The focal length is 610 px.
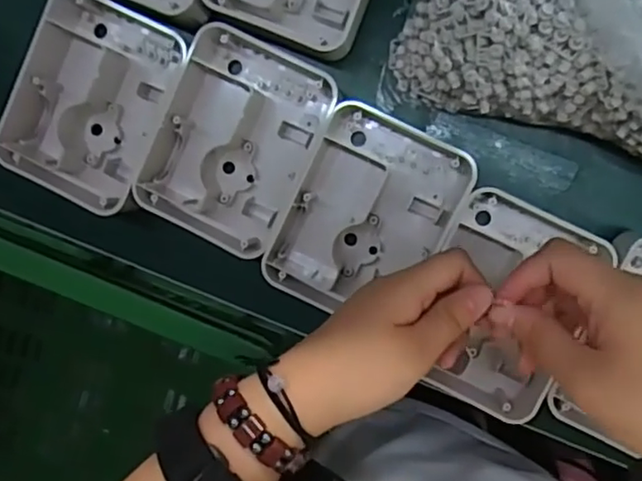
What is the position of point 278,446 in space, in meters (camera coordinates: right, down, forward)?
(-0.019, 0.090, 0.269)

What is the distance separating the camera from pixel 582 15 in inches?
12.31

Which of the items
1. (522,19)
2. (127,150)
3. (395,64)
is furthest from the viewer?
(127,150)

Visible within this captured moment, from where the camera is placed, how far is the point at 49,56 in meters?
0.418

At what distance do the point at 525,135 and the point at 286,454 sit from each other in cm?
26.3

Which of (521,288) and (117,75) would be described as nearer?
(521,288)

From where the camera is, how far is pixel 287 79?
41.6 cm

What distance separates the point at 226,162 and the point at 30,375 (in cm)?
56.7

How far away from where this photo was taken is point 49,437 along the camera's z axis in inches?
33.31

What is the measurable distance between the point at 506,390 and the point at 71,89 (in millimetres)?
374

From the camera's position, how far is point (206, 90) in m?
0.424

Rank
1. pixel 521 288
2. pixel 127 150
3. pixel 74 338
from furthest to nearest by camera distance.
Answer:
pixel 74 338 > pixel 127 150 > pixel 521 288

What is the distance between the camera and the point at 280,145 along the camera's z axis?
1.408 ft

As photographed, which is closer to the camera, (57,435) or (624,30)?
(624,30)

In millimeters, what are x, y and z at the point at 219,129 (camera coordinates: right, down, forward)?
(-72, -79, 439)

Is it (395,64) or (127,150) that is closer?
(395,64)

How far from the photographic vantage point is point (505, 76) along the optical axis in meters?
0.352

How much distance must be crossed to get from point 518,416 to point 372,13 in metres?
0.279

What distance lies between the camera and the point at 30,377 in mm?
828

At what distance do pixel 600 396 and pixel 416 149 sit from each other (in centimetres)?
20.7

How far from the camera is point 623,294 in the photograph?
253 millimetres

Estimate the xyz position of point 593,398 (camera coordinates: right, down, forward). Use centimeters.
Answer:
(11.5, 6.7, 25.9)

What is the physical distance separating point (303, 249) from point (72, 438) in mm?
594
